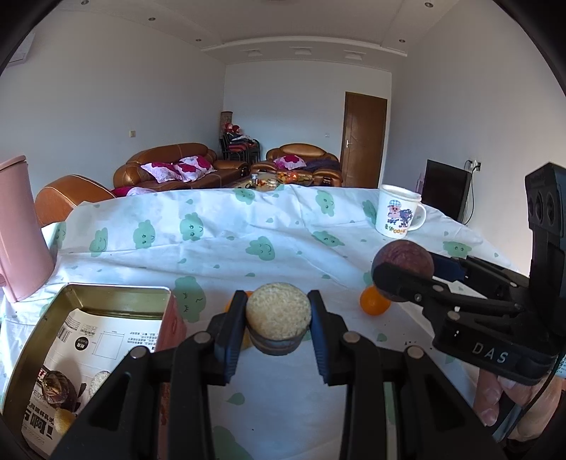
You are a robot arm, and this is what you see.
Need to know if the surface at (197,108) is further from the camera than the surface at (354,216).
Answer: Yes.
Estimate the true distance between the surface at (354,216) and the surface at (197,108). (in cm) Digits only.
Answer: 399.7
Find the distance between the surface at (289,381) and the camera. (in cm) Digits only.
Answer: 14.9
